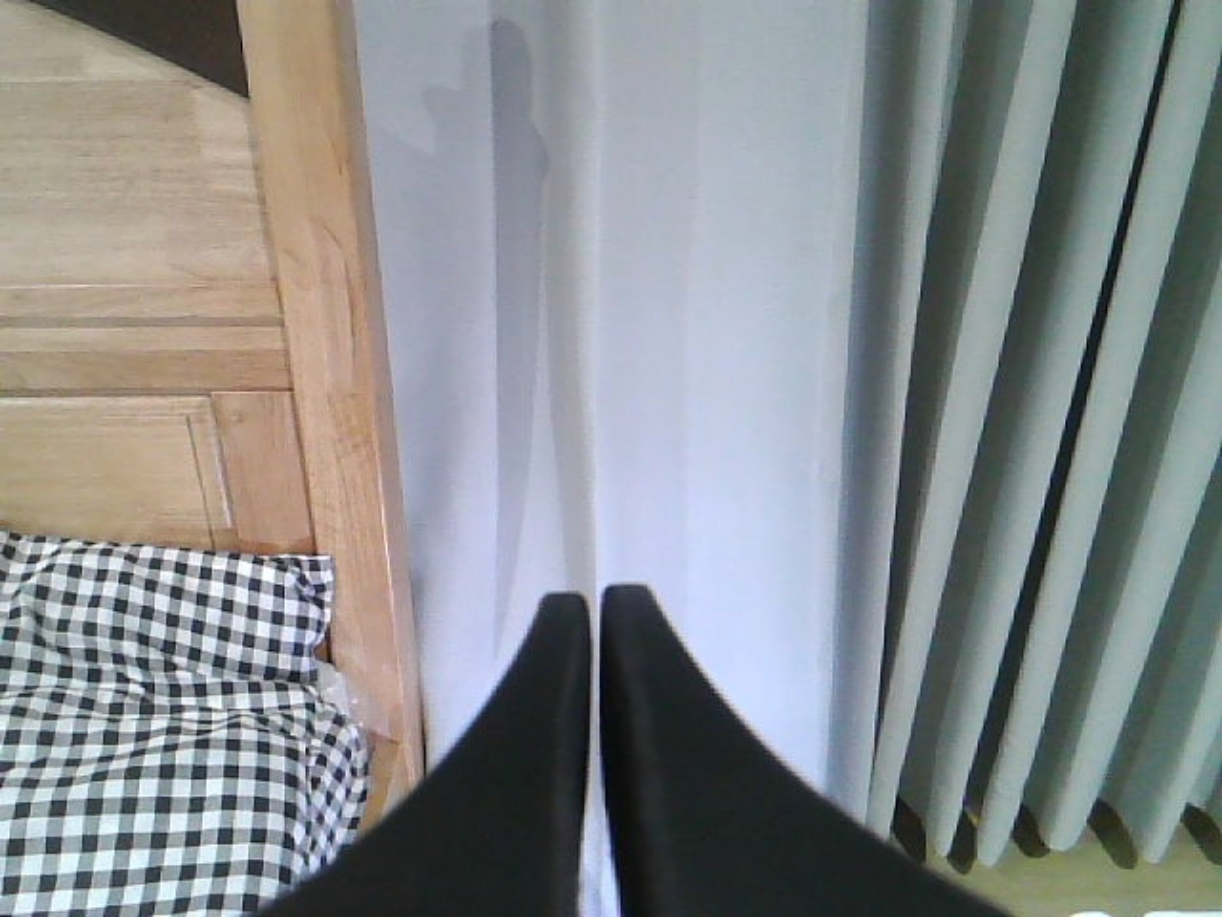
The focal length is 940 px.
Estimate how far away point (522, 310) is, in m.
0.843
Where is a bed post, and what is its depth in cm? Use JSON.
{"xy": [298, 42], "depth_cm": 62.6}
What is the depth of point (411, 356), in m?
0.841
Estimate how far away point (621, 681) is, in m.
0.096
